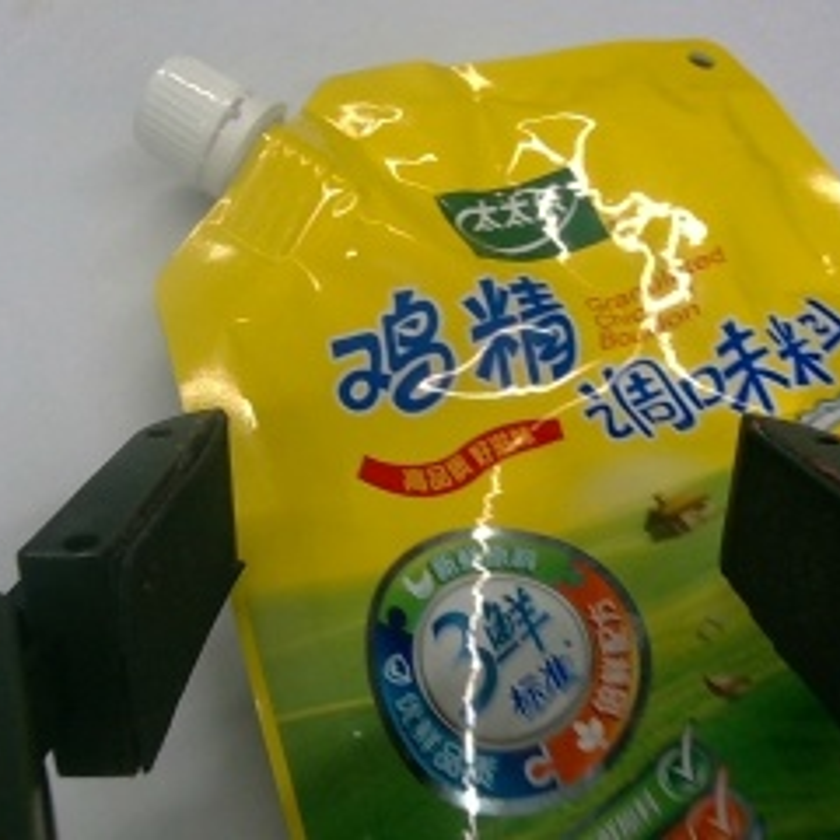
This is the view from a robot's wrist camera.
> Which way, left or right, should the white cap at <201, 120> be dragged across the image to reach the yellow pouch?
Right.
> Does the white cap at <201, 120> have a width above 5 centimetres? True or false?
False.
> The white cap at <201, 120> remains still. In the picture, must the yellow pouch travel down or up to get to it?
Up.
